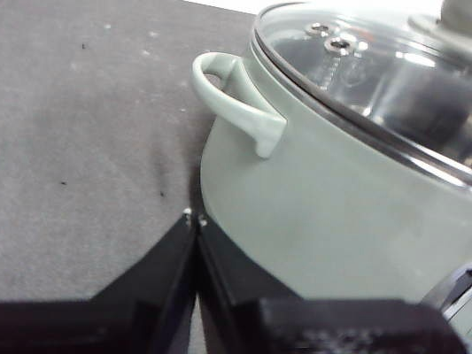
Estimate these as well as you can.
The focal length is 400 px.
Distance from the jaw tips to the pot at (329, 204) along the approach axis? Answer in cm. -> 5.4cm
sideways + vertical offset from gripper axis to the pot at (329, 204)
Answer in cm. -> right 6.4cm; down 2.3cm
